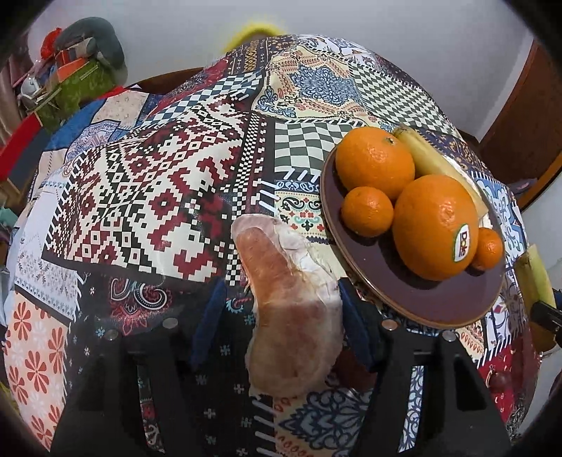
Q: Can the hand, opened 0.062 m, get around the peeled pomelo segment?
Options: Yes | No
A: Yes
